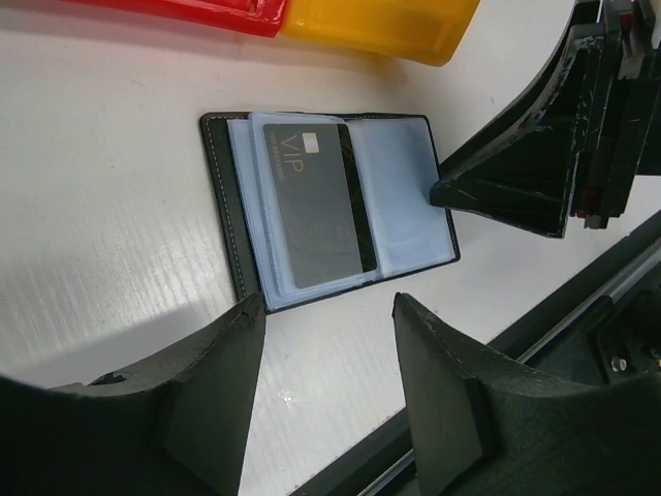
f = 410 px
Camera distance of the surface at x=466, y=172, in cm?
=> That's 22.9 cm.
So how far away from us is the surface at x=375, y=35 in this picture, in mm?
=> The depth is 218 mm.
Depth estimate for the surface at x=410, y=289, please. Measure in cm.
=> The camera is 25.5 cm from the surface at x=410, y=289.
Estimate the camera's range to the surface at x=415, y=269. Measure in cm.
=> Maybe 25.1 cm.
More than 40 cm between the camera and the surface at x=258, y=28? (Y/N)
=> N
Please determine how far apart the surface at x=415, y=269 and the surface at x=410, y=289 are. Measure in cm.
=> Looks like 1.4 cm.
